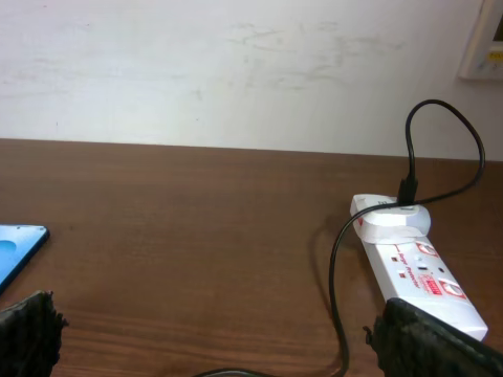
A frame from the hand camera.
### The white adapter at x=415, y=278 sits on which side of the fingers, left or right?
Right

### Can you tell how far the white adapter at x=415, y=278 is from the camera in centimetres?
Around 30.5 cm

